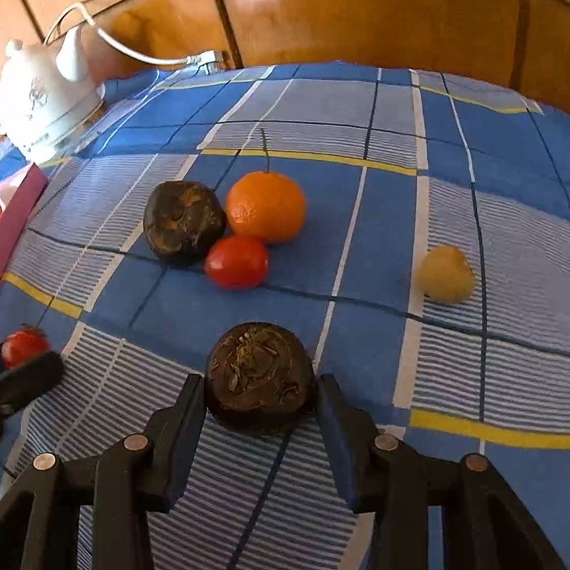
To crop the red tomato at (x=237, y=262) out of the photo while keeping the dark brown round fruit at (x=260, y=376), which edge should you trim from: top or bottom?

top

Sliding the small yellow fruit at (x=445, y=274) straight sideways in the image until it meets the red tomato at (x=237, y=262), which direction would it travel: left or right?

left

To drag a cursor across this photo from the small yellow fruit at (x=445, y=274) to the dark brown round fruit at (x=260, y=376), which way would you move the mouse, left or right?

left

